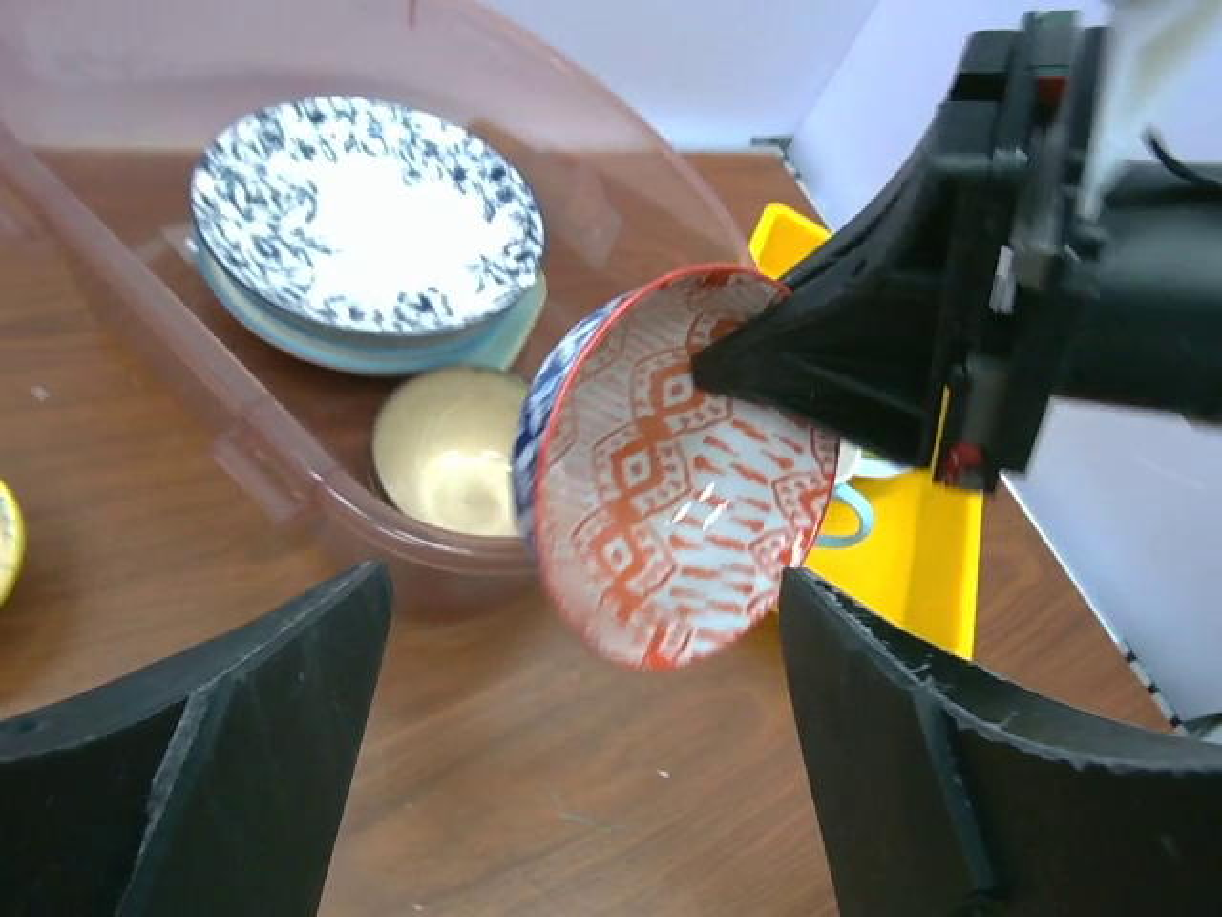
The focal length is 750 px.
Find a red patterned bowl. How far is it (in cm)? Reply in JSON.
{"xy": [680, 495], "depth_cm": 26.1}
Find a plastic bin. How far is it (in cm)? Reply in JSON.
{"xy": [117, 90], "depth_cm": 42.3}
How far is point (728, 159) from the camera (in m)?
0.82
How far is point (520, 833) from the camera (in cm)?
39.6
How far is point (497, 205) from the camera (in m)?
0.52
